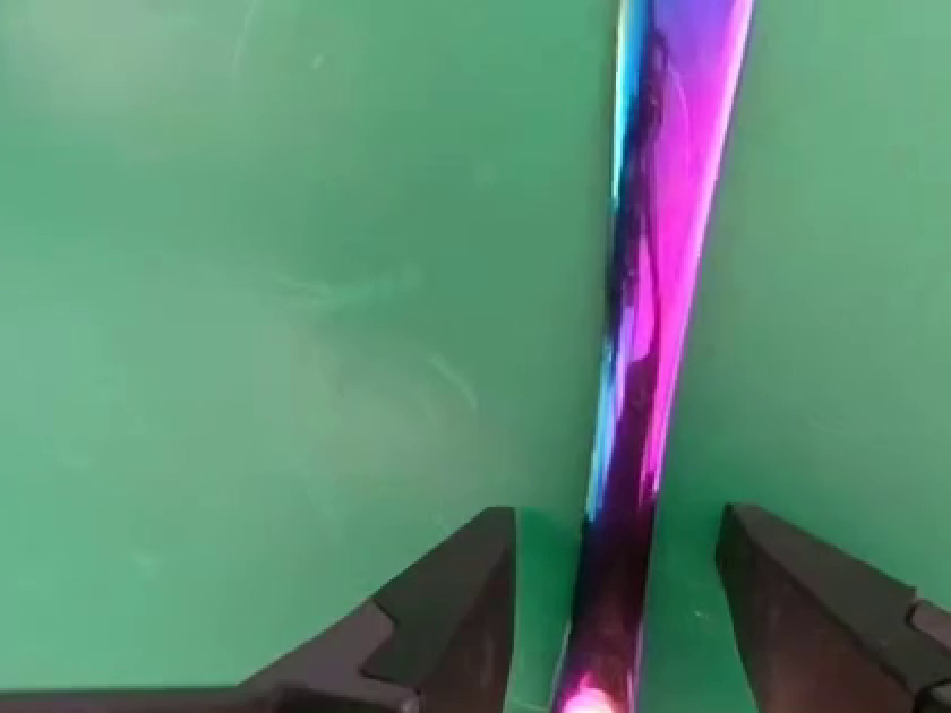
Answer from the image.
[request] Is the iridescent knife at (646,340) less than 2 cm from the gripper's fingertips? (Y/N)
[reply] N
